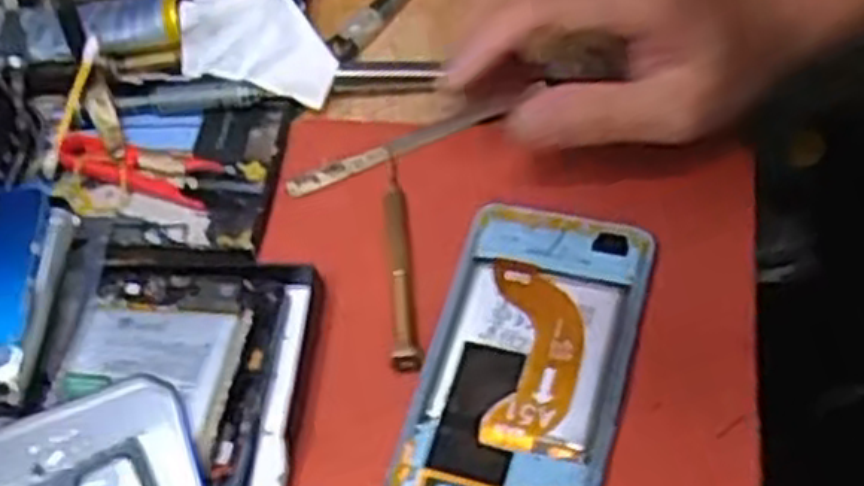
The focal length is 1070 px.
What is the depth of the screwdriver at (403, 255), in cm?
45.5
